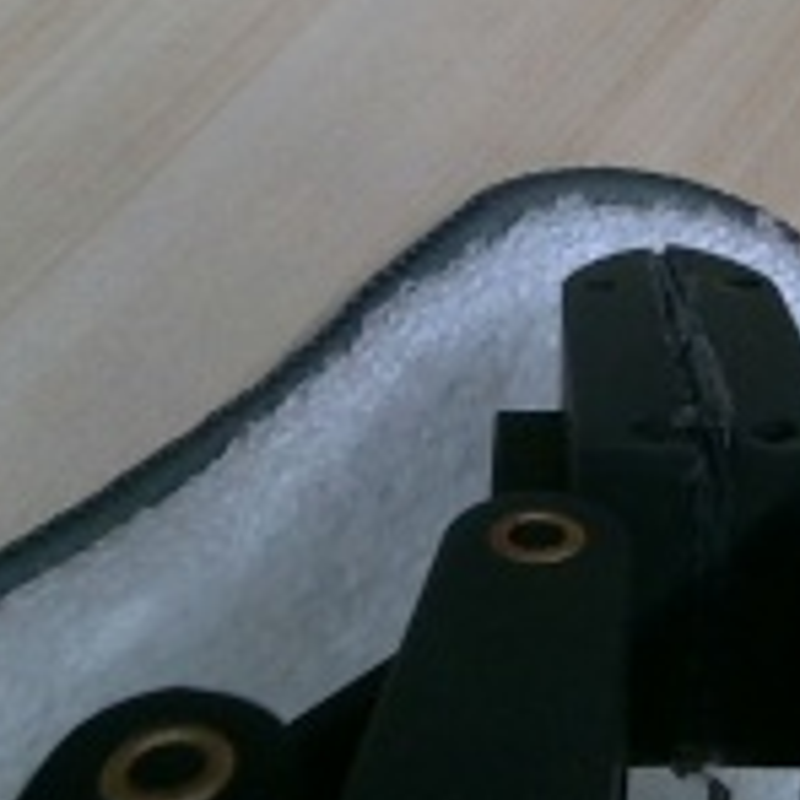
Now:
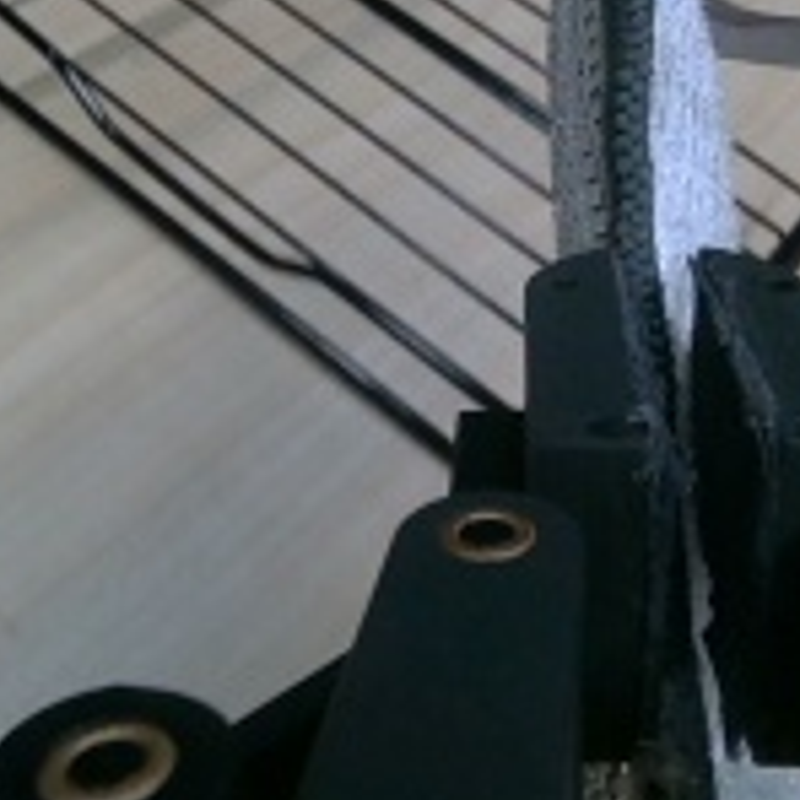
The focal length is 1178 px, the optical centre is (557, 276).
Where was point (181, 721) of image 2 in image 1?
on the gripper
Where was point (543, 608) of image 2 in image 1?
on the gripper
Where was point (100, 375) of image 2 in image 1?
out of view
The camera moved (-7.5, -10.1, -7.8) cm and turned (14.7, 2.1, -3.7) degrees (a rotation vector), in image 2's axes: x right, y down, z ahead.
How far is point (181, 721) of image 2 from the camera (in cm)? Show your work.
Same point in image 1: it moves with the camera, so can't triangulate
Depth by eye ≈ 5.9 cm
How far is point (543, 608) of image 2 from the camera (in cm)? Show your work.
Same point in image 1: it moves with the camera, so can't triangulate
Depth by eye ≈ 6.5 cm
